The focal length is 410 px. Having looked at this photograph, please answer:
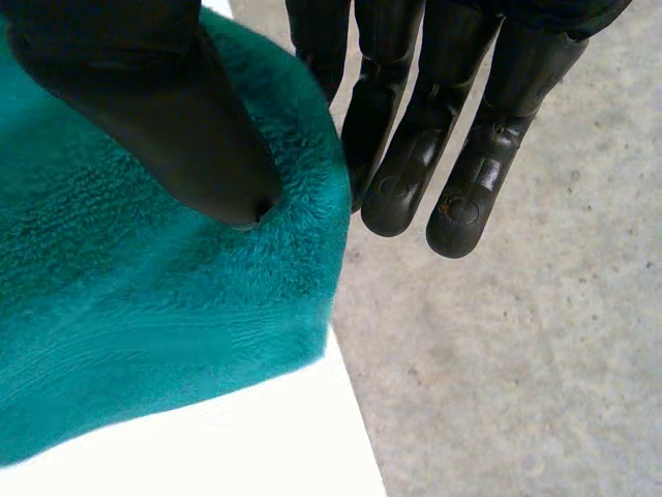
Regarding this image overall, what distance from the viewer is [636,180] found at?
51.2 centimetres

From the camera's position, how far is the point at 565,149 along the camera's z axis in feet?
1.768

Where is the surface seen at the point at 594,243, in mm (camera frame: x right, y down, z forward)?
(352, -2, 533)

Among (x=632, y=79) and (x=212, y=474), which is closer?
(x=212, y=474)

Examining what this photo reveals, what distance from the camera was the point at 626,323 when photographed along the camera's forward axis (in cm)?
52.5

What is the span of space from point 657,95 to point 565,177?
5.37 inches

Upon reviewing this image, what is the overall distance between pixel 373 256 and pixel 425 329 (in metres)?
0.137

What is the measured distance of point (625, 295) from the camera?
523mm

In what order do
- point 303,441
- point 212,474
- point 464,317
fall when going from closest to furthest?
point 212,474
point 303,441
point 464,317

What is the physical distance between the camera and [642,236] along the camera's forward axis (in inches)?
20.18

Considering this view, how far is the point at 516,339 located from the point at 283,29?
0.609 metres

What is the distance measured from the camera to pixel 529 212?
1.834 feet

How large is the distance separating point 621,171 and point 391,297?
1.145ft

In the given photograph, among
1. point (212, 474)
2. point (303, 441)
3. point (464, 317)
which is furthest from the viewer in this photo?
point (464, 317)

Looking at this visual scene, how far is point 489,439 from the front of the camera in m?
0.595

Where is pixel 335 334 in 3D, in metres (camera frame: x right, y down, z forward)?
(0.014, 0.148, 0.674)

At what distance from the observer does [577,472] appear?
1.821 feet

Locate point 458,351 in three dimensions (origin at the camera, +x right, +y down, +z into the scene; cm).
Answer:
(19.5, 15.8, 60.4)

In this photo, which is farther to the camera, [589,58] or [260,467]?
[589,58]

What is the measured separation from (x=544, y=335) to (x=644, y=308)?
0.404ft

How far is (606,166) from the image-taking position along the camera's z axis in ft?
1.715

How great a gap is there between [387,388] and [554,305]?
10.90 inches

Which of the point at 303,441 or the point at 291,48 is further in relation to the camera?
the point at 291,48
